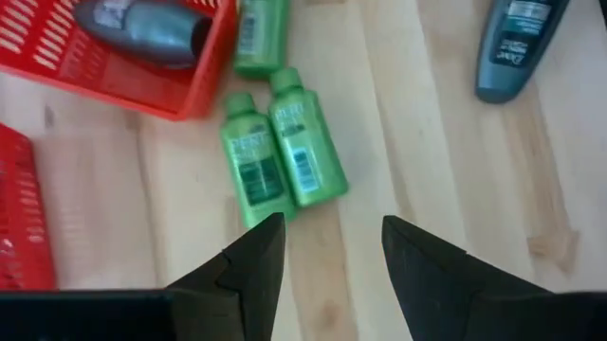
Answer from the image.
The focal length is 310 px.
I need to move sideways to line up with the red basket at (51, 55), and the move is 20 centimeters left.
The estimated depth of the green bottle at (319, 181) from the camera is 21 centimeters.
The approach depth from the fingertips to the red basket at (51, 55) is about 15 centimeters.
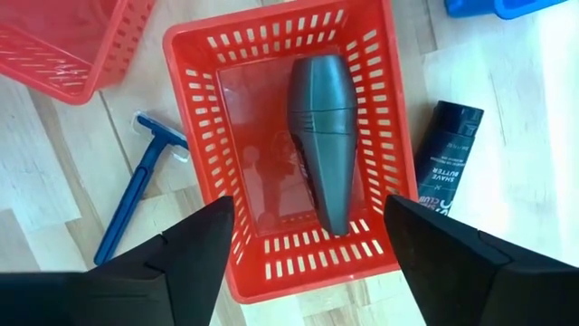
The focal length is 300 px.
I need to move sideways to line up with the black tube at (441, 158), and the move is 9 centimeters right.
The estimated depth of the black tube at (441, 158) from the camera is 19 centimeters.
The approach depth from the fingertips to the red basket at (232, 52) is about 9 centimeters.
